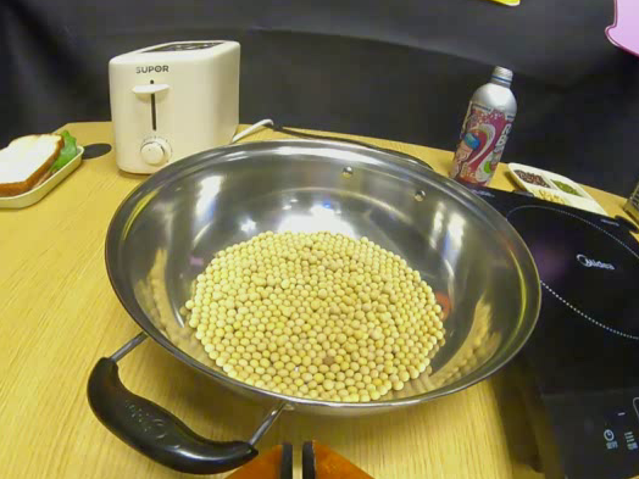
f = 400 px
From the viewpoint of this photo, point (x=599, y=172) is 0.690 metres away.
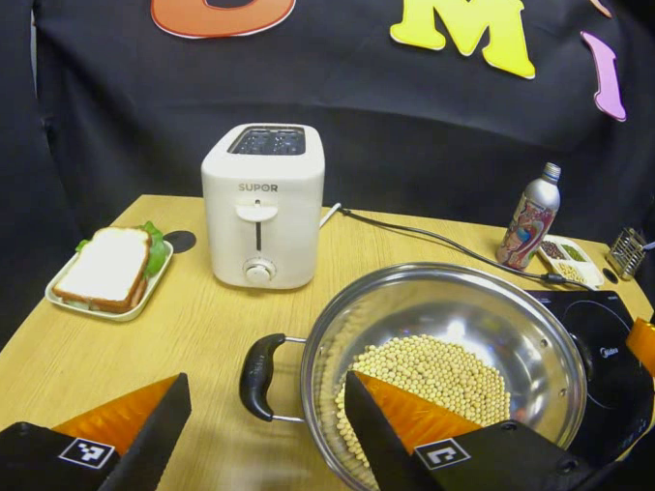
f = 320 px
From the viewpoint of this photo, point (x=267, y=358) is 0.184 metres away.
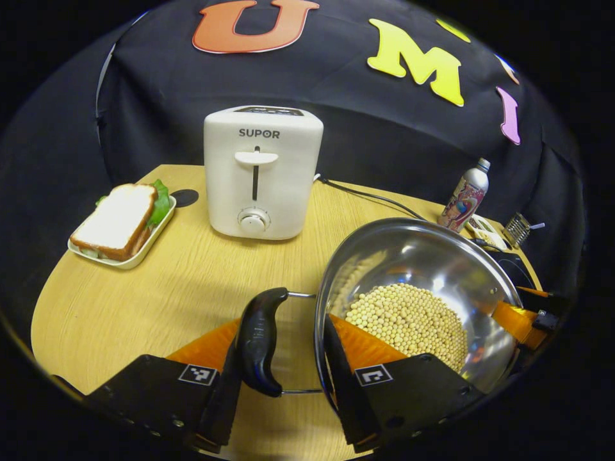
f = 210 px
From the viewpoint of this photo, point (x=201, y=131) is 0.371 metres away.
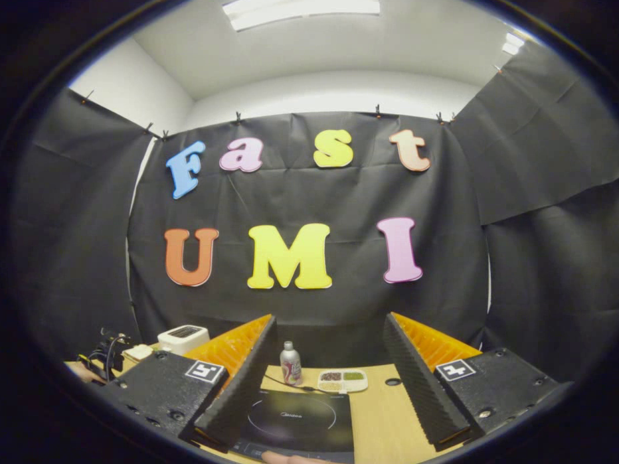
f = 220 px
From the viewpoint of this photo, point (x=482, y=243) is 0.750 metres away.
